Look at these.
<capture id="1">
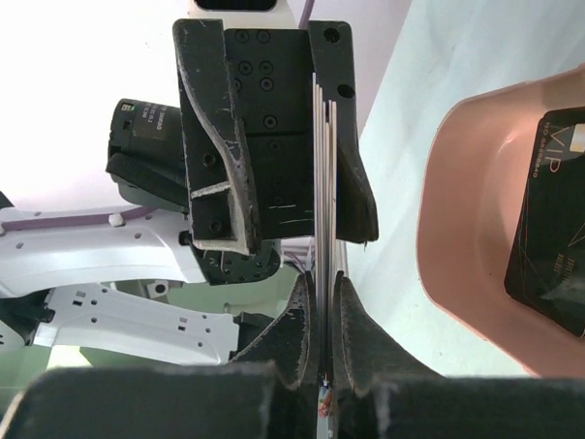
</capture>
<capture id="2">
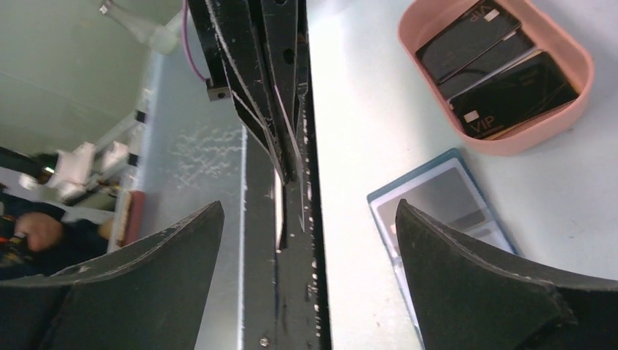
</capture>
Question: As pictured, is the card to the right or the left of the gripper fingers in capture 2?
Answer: Right

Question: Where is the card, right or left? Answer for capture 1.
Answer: Right

